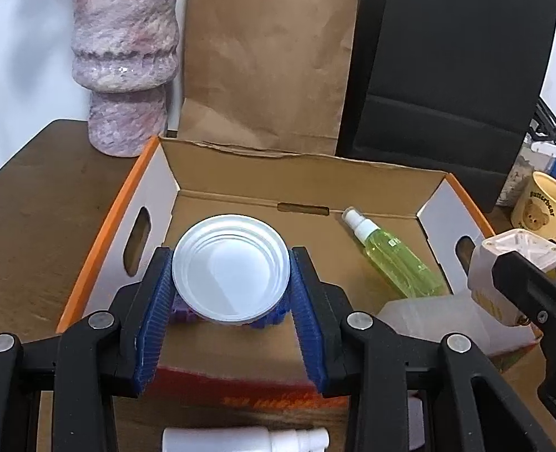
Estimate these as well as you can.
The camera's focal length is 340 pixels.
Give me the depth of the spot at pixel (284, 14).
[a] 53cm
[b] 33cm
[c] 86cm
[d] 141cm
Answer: [b] 33cm
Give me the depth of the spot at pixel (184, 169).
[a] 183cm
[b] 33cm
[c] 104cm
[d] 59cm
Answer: [b] 33cm
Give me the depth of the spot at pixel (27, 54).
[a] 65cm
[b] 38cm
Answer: [b] 38cm
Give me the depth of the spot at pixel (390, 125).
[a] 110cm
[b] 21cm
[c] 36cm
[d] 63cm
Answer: [c] 36cm
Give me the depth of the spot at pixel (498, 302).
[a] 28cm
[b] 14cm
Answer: [b] 14cm
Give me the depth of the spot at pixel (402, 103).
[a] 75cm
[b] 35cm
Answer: [b] 35cm
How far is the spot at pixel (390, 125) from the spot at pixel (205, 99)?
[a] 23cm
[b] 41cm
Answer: [a] 23cm
